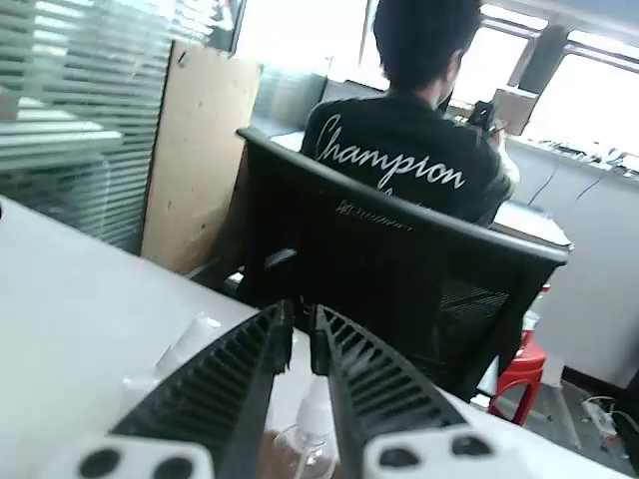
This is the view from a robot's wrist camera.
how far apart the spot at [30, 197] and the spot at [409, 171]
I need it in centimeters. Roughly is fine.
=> 75 cm
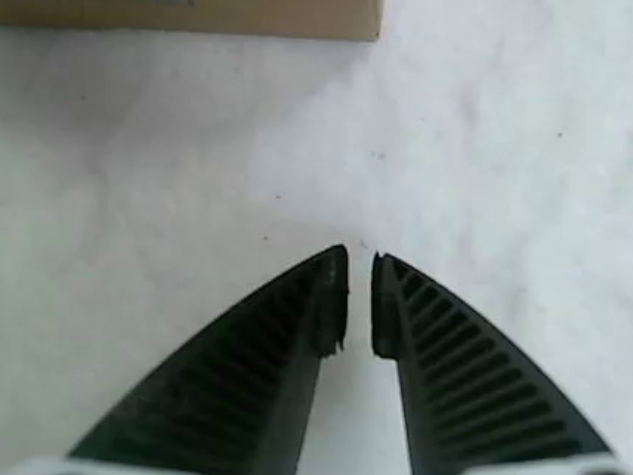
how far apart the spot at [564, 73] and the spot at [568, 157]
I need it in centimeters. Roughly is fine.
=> 2 cm
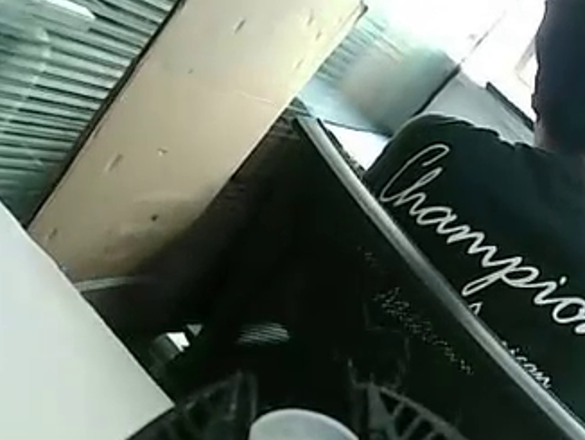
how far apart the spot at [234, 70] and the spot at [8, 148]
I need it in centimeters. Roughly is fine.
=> 39 cm
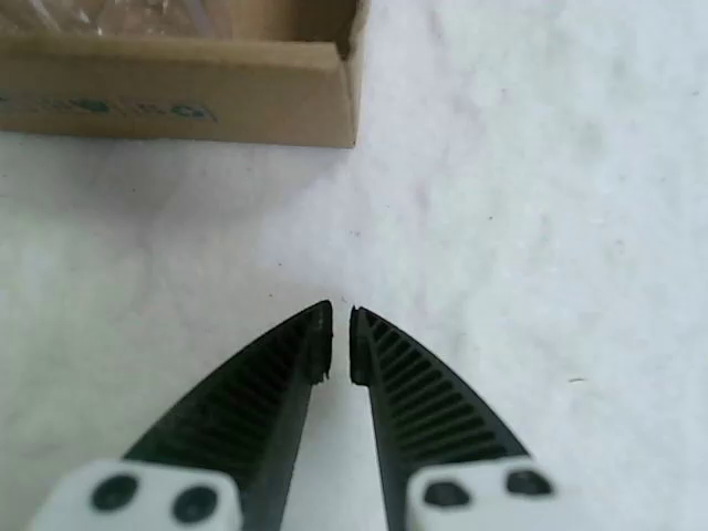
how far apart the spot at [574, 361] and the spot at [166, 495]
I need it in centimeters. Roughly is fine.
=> 14 cm
